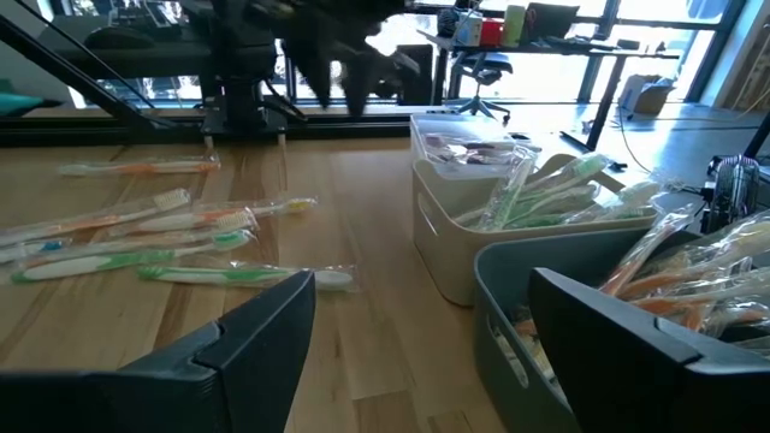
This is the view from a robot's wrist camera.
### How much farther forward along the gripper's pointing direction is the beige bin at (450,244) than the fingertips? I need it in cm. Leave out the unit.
17.9

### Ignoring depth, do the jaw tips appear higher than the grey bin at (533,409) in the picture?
yes

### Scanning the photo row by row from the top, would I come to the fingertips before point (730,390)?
yes

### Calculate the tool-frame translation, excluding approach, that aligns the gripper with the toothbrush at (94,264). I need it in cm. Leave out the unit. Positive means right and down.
-27.0, 10.1

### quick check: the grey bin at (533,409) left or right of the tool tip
right

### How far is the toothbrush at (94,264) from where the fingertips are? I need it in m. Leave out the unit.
0.353

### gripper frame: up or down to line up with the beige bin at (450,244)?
down

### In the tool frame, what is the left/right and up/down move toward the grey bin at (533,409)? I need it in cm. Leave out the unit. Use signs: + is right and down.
6.1, 10.6

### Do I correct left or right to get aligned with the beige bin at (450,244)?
right

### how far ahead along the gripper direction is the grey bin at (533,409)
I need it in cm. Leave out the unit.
5.6

